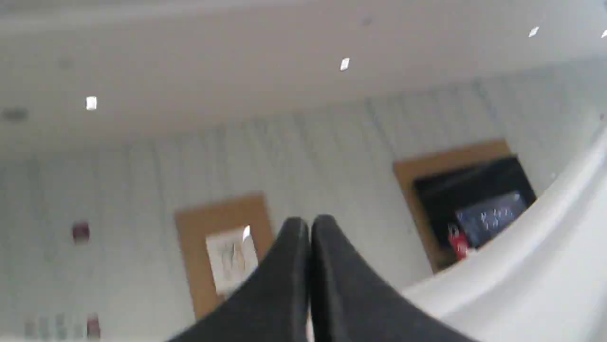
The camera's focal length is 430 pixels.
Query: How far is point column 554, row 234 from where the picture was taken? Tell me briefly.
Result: The camera depth at point column 554, row 234 is 1.09 m.
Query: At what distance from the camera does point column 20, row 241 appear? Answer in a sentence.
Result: Judging by eye, point column 20, row 241 is 1.41 m from the camera.
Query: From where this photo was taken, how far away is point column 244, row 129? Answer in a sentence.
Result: The z-distance from the camera to point column 244, row 129 is 1.70 m.
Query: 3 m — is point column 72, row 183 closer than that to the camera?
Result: Yes.
